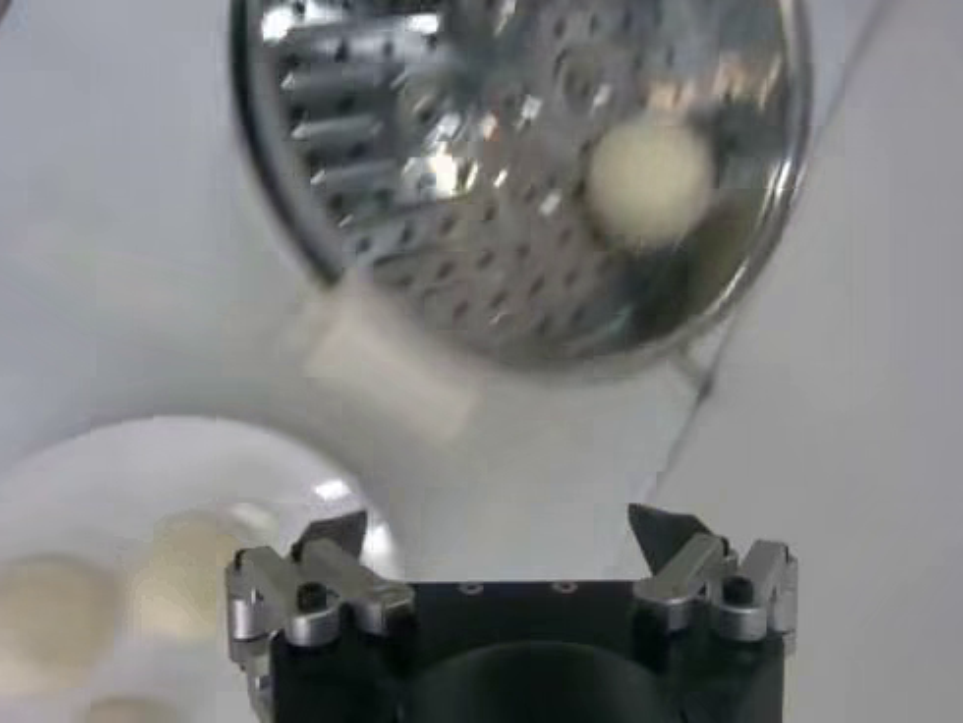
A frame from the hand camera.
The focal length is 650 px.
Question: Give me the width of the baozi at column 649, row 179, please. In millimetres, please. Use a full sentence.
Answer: The baozi at column 649, row 179 has a width of 73 millimetres.

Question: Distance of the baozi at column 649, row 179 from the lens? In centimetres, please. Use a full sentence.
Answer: In camera coordinates, the baozi at column 649, row 179 has a depth of 35.3 centimetres.

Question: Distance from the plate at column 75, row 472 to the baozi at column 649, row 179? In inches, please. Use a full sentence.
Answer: The direct distance between the baozi at column 649, row 179 and the plate at column 75, row 472 works out to 15.0 inches.

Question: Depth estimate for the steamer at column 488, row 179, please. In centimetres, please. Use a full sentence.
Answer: The steamer at column 488, row 179 is at a depth of 35.6 centimetres.

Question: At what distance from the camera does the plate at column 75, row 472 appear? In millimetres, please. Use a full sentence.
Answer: The plate at column 75, row 472 appears at a camera distance of 394 millimetres.

